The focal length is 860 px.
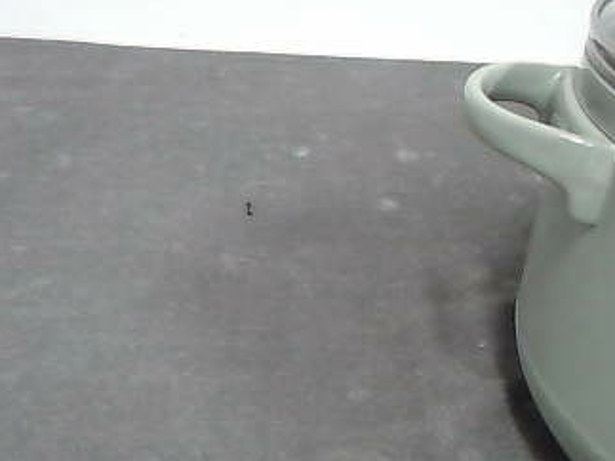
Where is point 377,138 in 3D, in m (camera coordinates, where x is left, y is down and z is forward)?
(-0.047, -0.061, 0.577)

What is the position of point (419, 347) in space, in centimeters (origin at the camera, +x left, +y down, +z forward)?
(-4.8, 5.0, 36.4)

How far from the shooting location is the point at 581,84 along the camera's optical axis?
0.270 metres

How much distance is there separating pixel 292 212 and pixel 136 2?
1.050 ft

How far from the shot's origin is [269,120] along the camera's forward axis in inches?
23.54

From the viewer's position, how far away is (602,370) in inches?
9.80

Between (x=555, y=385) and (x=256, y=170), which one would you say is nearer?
(x=555, y=385)

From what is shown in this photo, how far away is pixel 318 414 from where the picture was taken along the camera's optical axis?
1.059 feet

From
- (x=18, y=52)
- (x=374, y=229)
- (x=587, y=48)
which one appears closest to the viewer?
(x=587, y=48)

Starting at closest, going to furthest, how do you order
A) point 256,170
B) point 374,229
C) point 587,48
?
point 587,48 < point 374,229 < point 256,170

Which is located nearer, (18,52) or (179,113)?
(179,113)

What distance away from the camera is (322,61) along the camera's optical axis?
28.42 inches

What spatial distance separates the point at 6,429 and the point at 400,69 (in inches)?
19.14

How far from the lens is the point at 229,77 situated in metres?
0.674

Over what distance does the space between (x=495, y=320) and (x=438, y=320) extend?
0.086ft

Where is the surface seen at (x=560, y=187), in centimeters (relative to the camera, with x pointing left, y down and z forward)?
(-7.5, -1.3, 25.3)

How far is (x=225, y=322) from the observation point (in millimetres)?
377

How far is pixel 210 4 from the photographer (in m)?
0.717

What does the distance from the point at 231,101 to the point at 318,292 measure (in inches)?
10.23

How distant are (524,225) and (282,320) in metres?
0.163

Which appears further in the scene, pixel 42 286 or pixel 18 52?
pixel 18 52

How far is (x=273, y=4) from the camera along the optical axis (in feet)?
2.354

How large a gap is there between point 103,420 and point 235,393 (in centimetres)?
5.0
